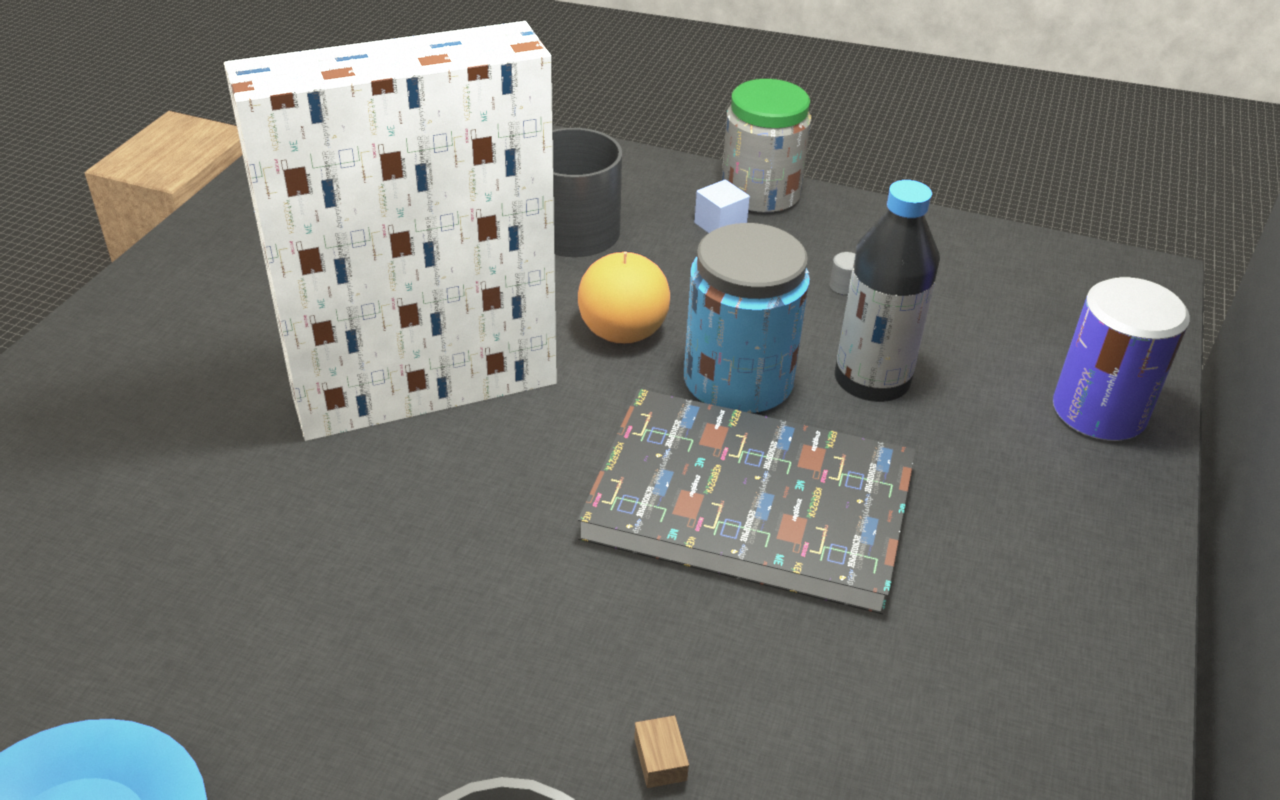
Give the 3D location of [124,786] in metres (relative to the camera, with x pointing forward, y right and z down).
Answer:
(0.710, -0.298, 0.223)

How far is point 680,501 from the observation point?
87.3 centimetres

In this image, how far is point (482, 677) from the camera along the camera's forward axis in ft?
2.558

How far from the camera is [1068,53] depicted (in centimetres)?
349.4

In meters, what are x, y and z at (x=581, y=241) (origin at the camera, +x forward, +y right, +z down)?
(1.121, -0.053, -0.144)

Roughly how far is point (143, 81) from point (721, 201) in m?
2.682

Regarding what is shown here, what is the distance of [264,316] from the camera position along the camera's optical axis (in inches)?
41.36

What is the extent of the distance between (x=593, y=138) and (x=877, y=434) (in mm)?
396

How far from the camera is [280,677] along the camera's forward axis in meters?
0.775

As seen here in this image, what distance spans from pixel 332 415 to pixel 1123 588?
58.5cm

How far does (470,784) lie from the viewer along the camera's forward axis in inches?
27.25

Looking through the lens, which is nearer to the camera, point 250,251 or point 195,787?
point 195,787

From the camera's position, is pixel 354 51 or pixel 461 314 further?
pixel 461 314

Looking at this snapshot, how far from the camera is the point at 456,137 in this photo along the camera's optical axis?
820 millimetres

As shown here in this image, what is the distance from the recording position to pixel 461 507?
890 mm

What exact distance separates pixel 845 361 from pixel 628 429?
0.191 metres

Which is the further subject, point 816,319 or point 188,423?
point 816,319
